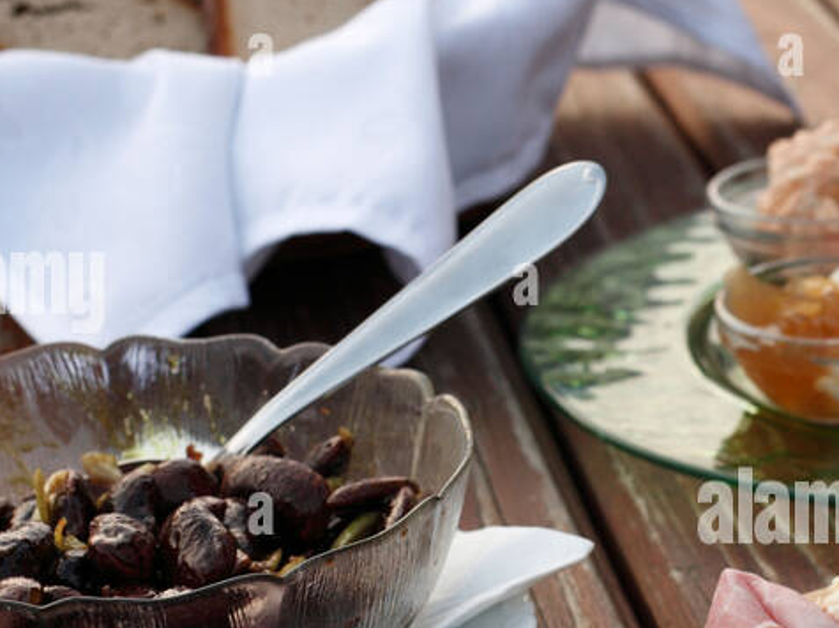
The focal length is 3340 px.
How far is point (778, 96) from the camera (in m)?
1.278
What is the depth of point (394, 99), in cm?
109.9
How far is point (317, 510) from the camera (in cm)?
84.2
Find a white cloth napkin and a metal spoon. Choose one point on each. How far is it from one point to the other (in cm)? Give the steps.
White cloth napkin: at (249, 129), depth ≈ 110.8 cm
Metal spoon: at (440, 288), depth ≈ 89.4 cm
Gap across the image ≈ 11.2 cm
Depth gap = 110.8 - 89.4 = 21.4 cm
Straight-line distance = √(gap across the image² + depth gap²) = √(11.2² + 21.4²) = 24.2 cm
